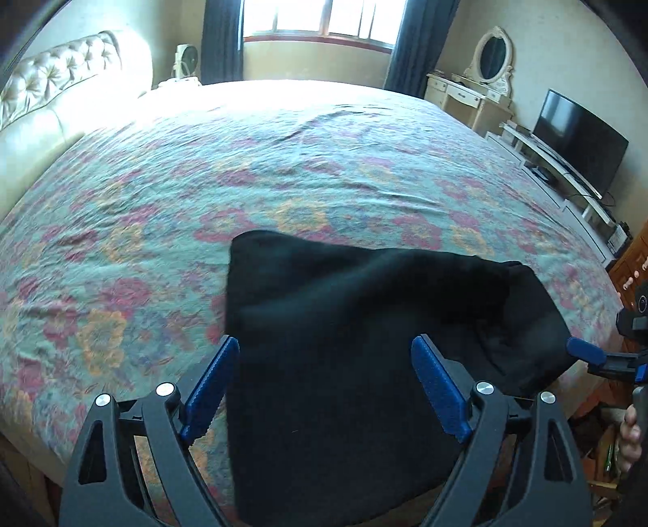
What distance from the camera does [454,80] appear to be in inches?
81.63

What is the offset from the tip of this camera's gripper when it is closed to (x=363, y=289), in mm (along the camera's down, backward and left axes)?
(-20, -77, -33)

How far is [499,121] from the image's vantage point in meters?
1.650

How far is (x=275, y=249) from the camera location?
0.234m

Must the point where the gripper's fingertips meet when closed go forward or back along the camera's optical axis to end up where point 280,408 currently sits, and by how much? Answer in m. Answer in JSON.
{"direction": "forward", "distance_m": 0.026}

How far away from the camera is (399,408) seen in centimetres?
16.4

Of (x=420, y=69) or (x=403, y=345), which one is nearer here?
(x=403, y=345)

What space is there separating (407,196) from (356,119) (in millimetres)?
455

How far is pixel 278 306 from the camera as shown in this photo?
0.199 metres

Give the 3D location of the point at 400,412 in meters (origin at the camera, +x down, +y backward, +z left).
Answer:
(0.108, -0.162, -0.058)

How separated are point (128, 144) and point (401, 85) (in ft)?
10.244

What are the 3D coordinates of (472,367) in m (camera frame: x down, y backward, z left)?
(0.092, -0.194, -0.140)

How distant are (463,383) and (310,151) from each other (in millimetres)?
487

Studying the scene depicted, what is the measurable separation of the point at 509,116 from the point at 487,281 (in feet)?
8.744

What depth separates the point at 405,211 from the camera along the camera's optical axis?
35.8 cm

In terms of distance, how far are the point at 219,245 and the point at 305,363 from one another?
0.573 feet

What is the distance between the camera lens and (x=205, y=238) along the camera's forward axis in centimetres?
27.6

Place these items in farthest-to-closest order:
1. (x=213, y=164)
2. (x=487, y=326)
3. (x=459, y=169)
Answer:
(x=459, y=169)
(x=213, y=164)
(x=487, y=326)

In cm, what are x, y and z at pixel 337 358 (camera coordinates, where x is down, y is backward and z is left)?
(6.6, -18.2, -1.0)

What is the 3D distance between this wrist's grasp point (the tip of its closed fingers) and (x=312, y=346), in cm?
5.8

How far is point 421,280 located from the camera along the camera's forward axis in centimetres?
21.3

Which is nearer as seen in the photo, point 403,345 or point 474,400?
point 474,400

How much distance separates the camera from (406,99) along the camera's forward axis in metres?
1.190

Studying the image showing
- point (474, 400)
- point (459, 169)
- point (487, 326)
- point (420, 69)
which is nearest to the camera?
point (474, 400)

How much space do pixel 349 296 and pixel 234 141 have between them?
466mm

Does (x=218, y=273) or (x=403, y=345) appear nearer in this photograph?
(x=403, y=345)

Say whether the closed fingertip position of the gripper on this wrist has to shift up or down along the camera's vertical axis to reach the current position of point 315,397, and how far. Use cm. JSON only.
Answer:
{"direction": "down", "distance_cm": 5.6}
